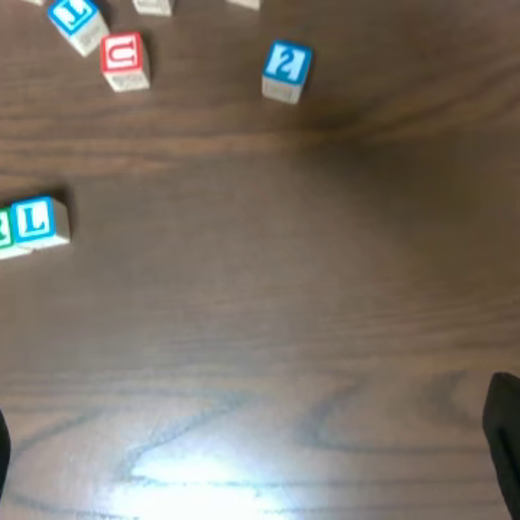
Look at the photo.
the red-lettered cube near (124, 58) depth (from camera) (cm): 35
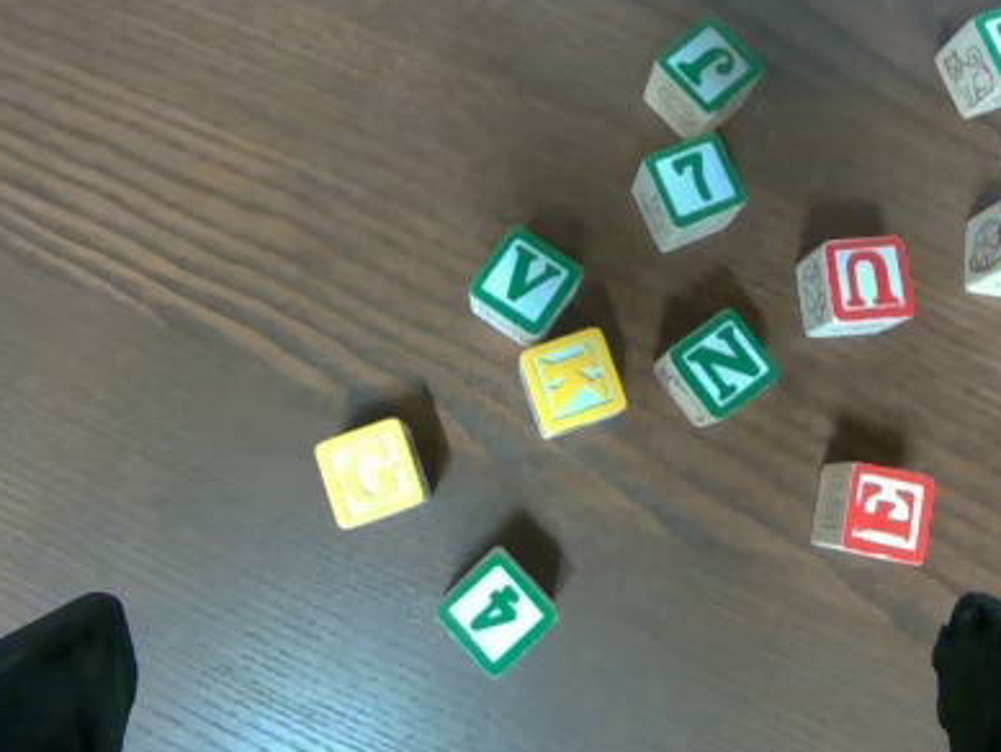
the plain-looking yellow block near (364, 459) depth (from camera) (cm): 28
